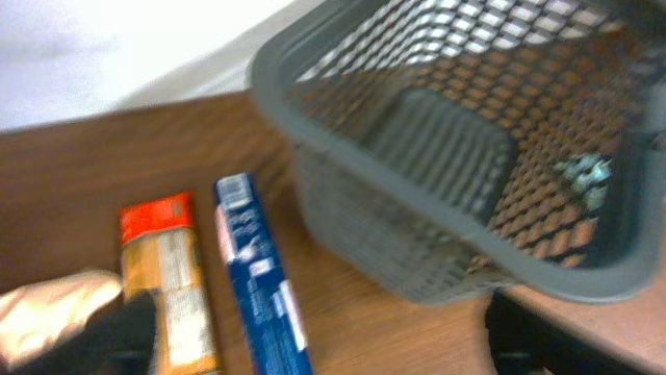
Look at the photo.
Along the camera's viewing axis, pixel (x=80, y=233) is 45.8 centimetres out.
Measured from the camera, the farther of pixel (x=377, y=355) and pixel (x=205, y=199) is pixel (x=205, y=199).
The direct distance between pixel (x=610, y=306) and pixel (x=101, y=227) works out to 72.2 centimetres.
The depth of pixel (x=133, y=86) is 54.9 centimetres.
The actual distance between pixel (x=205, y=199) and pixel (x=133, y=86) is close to 23.3 centimetres.
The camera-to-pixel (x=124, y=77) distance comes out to 53.0 centimetres.
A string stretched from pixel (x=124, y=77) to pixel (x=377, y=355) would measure 55.3 centimetres.
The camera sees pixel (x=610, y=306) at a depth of 47.3 centimetres.
